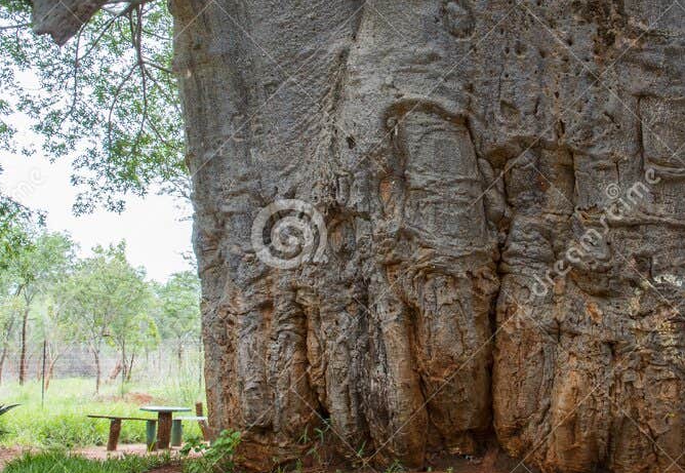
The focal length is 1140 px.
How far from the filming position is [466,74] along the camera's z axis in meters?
6.40

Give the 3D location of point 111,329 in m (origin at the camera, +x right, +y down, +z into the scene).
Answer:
(-5.35, 2.12, 27.70)

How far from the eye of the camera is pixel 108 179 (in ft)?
34.4

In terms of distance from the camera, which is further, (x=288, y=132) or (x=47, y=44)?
(x=47, y=44)

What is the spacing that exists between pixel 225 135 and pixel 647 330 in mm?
2699

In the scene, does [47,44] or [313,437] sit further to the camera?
[47,44]

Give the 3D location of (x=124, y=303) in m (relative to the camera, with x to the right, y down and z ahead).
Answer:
(-4.87, 1.45, 26.67)

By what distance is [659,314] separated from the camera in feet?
19.9

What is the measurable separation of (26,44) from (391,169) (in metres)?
4.37

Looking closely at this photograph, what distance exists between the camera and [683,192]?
6.11m

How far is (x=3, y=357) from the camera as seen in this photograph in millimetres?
25833

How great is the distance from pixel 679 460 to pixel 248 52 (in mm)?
3348

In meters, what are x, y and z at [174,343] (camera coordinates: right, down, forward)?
(-5.07, 3.19, 36.18)

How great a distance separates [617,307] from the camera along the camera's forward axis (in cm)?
613

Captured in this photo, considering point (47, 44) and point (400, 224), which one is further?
point (47, 44)

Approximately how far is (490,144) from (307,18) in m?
1.37

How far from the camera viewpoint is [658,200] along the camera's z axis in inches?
241

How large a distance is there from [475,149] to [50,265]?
2015 cm

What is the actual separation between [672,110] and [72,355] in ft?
93.7

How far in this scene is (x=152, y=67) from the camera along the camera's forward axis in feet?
36.4

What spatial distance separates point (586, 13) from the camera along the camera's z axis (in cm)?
629
